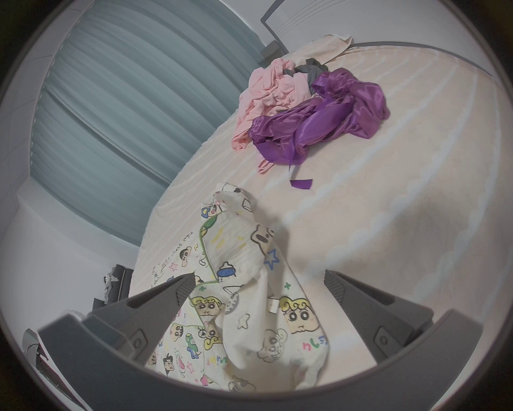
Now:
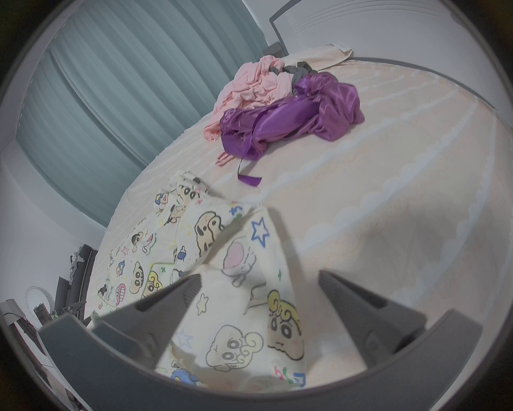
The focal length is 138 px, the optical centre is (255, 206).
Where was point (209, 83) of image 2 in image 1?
[218, 95]
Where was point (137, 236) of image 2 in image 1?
[185, 251]
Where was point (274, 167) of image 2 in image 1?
[322, 169]
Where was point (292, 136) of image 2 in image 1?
[329, 138]
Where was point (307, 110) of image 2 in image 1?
[341, 112]
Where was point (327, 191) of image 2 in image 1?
[377, 186]
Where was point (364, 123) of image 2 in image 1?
[391, 117]
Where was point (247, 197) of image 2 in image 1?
[305, 200]
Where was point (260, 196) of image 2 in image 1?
[317, 198]
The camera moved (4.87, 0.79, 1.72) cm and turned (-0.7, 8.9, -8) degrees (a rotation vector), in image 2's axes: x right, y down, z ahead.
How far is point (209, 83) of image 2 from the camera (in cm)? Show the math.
Same point in image 1: (218, 95)
Lens distortion: too large to triangulate
Depth ~ 94.5 cm
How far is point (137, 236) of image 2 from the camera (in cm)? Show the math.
Same point in image 1: (185, 251)
Lens distortion: too large to triangulate
Depth ~ 26.9 cm
